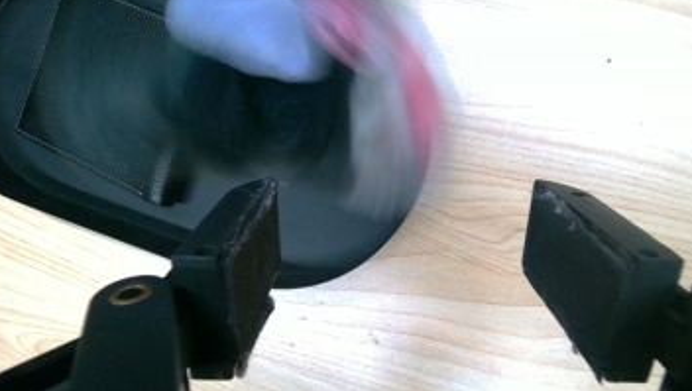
(1) Is point 40,185 less than 52 cm from the camera?
Solution: yes
(2) distance from point 120,116 to point 227,105?
Solution: 6 cm
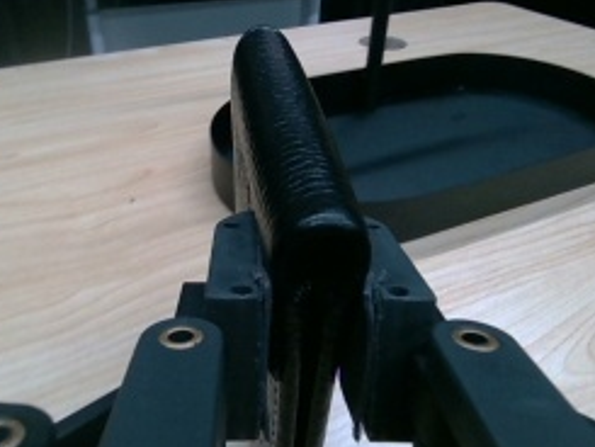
(3) Is point 588,380 less than 46 cm from the camera?
Solution: yes
(4) distance from point 588,380 to point 336,6?
Solution: 220 cm
